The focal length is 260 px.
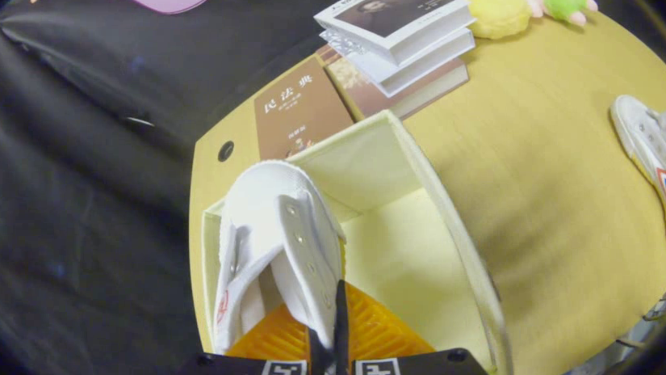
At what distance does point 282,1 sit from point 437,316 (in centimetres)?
81.9

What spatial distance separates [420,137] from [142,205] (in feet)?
2.412

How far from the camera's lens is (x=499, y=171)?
262 millimetres

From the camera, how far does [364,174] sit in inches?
9.00

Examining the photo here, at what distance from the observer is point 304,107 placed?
426 millimetres

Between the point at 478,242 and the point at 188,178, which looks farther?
the point at 188,178

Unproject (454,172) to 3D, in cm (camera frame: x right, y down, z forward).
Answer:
(14.4, -2.0, 29.1)

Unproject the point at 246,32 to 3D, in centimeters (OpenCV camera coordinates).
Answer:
(-24.0, -49.4, 58.9)

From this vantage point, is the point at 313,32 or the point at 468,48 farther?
the point at 313,32

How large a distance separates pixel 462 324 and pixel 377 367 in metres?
0.214

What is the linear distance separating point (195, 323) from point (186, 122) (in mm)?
712

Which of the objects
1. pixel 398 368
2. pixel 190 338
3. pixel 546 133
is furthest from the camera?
pixel 190 338

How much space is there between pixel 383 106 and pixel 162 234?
0.687 meters

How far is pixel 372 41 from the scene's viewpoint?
0.294 metres

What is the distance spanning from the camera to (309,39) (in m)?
0.658

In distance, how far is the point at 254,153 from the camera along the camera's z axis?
20.11 inches

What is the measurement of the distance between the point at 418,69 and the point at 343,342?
1.146ft

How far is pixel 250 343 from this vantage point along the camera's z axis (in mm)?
84

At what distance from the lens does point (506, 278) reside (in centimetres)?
21.3

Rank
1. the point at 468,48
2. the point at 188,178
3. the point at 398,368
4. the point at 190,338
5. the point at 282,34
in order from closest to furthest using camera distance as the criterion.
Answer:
1. the point at 398,368
2. the point at 468,48
3. the point at 190,338
4. the point at 282,34
5. the point at 188,178

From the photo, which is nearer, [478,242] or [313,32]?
[478,242]

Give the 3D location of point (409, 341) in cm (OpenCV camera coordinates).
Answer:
(3.0, 6.8, 8.2)

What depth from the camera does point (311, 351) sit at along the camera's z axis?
0.080m
